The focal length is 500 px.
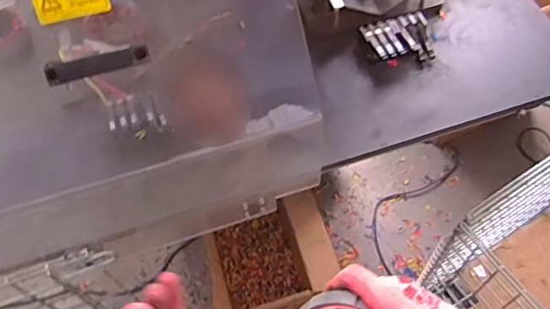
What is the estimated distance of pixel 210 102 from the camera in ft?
3.479

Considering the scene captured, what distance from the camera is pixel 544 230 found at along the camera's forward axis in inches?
51.58

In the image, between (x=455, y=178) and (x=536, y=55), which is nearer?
(x=536, y=55)

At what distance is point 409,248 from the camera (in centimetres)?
143.2

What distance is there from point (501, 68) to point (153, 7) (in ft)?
1.865

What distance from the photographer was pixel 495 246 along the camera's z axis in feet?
4.262

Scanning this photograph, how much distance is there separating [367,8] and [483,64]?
211 millimetres

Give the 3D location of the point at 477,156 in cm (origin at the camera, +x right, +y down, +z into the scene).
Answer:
(64.5, 0.6, 155.8)

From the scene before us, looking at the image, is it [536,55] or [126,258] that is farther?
[126,258]

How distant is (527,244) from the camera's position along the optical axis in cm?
129.9

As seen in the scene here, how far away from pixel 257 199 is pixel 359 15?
0.353 m

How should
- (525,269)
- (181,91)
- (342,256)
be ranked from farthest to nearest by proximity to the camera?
(342,256), (525,269), (181,91)

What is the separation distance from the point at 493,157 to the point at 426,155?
8.29 inches

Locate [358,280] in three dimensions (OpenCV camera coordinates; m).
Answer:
(0.065, 0.098, 0.380)

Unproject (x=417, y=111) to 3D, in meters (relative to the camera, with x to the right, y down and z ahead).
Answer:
(0.223, -0.067, 0.776)

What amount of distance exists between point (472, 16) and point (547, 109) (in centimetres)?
95.5

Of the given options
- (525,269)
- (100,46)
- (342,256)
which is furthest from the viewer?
(342,256)

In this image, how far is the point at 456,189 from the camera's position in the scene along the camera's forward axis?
1.543 m

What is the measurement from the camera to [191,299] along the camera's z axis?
140.6 cm

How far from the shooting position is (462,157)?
1.565 meters

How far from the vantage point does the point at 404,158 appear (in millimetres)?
1582

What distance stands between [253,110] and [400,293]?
717mm

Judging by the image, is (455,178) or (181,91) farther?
(455,178)
